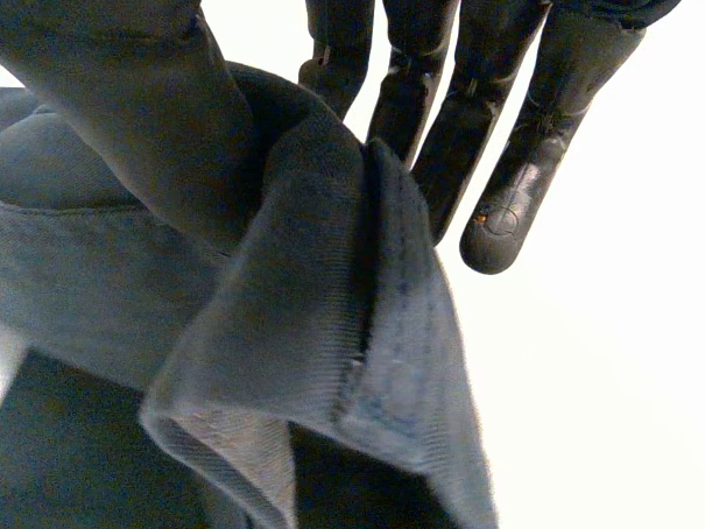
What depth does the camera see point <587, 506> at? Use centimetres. It's roughly 59.8 cm from the lens.
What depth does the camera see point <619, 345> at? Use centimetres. It's roughly 57.5 cm from the lens.
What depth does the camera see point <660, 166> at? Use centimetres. It's roughly 55.0 cm from the lens.
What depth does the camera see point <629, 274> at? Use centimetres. It's roughly 56.7 cm from the lens.
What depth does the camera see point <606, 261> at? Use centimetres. It's roughly 57.4 cm from the lens.
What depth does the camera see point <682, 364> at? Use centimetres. It's roughly 55.5 cm from the lens.
